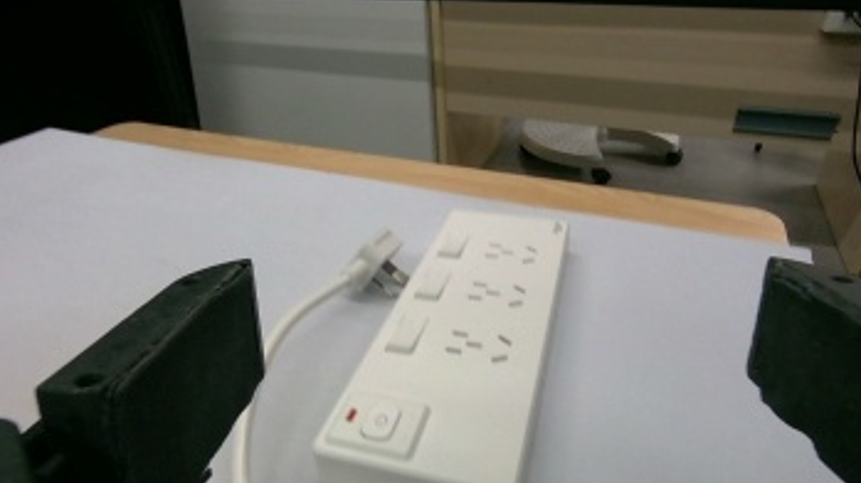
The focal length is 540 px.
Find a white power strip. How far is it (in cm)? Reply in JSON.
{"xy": [425, 437], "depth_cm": 22.2}
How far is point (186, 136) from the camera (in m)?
0.675
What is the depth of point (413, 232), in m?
0.413
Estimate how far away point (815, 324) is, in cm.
7.9
